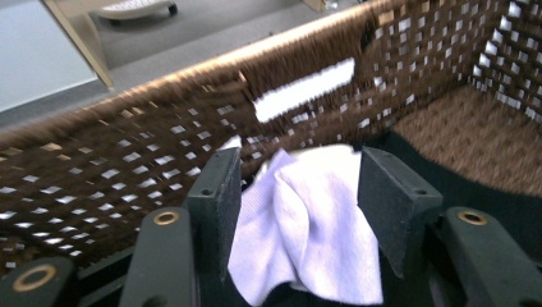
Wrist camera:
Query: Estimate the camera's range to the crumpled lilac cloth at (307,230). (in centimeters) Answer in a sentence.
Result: It's about 16.1 centimeters away.
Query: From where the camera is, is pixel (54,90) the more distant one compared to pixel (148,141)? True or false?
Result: true
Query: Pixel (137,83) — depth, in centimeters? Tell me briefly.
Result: 130.7 centimeters from the camera.
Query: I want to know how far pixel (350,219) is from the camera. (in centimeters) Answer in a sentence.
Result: That's 16.1 centimeters.
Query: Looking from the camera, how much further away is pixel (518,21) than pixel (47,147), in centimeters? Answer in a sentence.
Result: I'd say 9.3 centimeters.
